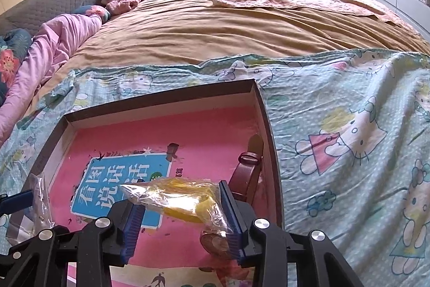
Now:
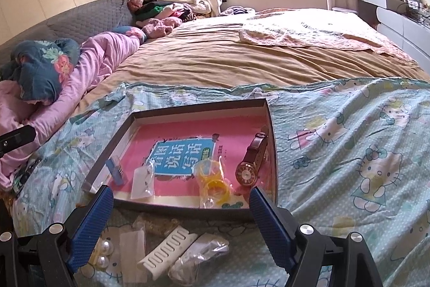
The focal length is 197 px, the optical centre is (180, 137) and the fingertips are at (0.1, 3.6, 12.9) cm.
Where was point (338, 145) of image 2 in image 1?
[377, 165]
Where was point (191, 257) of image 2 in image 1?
out of view
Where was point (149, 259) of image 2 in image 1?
out of view
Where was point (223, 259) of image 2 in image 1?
out of view
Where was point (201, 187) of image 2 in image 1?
[147, 250]
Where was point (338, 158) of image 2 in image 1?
[378, 189]
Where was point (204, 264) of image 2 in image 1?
out of view
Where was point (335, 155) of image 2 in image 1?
[375, 185]
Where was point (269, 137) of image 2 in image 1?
[263, 153]
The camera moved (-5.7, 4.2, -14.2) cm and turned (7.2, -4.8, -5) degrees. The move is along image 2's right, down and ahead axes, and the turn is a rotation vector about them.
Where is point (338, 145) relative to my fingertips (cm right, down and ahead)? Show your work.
In image 1: (377, 165)
Lens distortion: too large to triangulate
Depth ≈ 23.2 cm
Right of the camera ≈ 24.3 cm
Down from the camera ≈ 1.4 cm
Offset = (right, down, depth) − fingertips = (24.3, 1.4, 23.2) − (0.1, 3.6, 12.9) = (24.2, -2.2, 10.3) cm
If I closed now, would that point be between the fingertips? no
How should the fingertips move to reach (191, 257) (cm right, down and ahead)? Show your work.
In image 1: out of view, so can't triangulate
Depth ≈ 18.2 cm
Right of the camera ≈ 1.2 cm
Down from the camera ≈ 12.8 cm
Offset = (right, down, depth) − fingertips = (1.2, 12.8, 18.2) − (0.1, 3.6, 12.9) = (1.1, 9.2, 5.3) cm
If I closed now, would that point be between the fingertips? no
